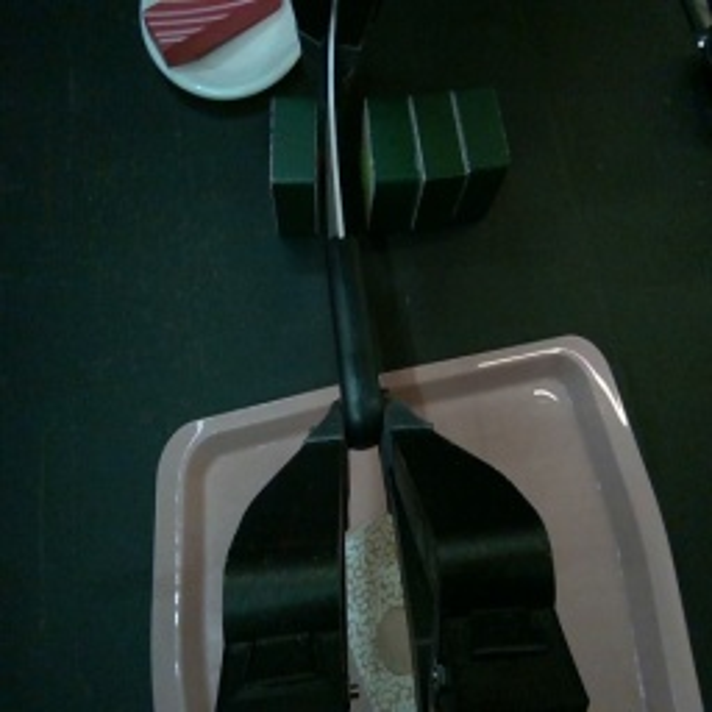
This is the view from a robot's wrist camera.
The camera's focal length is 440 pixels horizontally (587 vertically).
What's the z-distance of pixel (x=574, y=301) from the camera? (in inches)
about 9.2 in
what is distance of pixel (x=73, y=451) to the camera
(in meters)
about 0.203 m
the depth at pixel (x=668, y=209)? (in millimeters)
about 249 mm
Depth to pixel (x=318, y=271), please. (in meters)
about 0.227 m
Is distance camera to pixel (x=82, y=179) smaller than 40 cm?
yes
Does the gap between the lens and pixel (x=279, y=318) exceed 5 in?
yes
